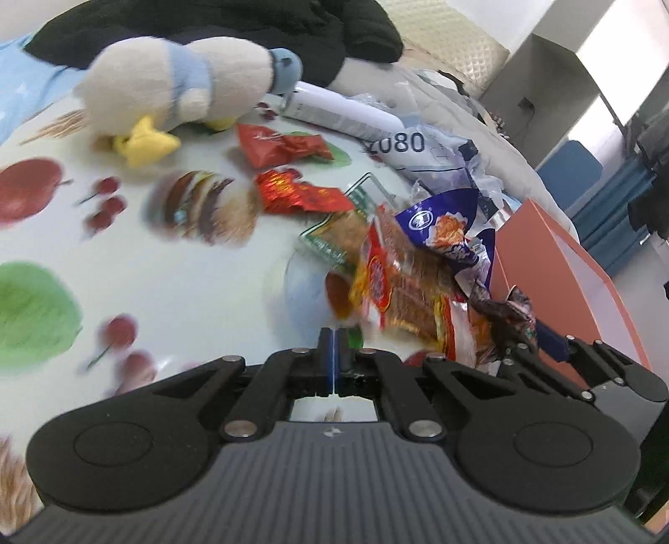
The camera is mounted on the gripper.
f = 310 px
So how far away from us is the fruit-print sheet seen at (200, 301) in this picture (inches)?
7.7 inches
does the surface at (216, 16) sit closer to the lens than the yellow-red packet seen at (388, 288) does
No
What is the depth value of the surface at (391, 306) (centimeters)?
26.1 centimeters
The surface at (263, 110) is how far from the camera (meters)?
0.409 meters
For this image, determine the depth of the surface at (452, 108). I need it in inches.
31.1 inches
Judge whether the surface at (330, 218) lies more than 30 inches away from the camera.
No
